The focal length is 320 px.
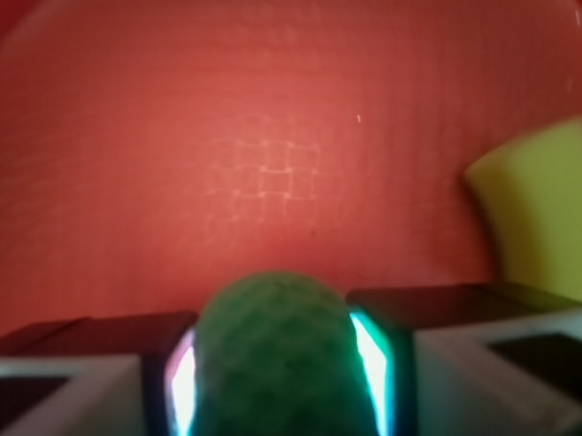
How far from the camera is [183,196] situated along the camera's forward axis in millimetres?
106

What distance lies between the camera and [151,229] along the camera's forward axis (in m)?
0.106

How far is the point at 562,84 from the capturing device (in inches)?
4.29

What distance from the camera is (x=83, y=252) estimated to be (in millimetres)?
105

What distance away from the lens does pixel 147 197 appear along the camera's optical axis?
0.106 m

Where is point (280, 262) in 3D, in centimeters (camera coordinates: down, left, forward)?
(1.5, 0.3, 10.5)

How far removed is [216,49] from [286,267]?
78mm

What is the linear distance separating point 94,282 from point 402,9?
0.144 meters

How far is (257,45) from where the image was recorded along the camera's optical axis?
106 millimetres

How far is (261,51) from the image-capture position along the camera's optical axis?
0.348 ft

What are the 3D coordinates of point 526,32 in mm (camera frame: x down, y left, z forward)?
(-68, -87, 109)

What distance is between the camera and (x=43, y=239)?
4.12 inches

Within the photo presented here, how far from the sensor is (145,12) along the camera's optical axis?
105mm

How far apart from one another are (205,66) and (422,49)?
0.074 m

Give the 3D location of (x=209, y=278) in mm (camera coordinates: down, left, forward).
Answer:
(20, 27, 105)

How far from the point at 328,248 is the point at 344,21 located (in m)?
0.078

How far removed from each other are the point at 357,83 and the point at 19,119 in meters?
0.122

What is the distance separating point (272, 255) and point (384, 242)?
3.8 centimetres
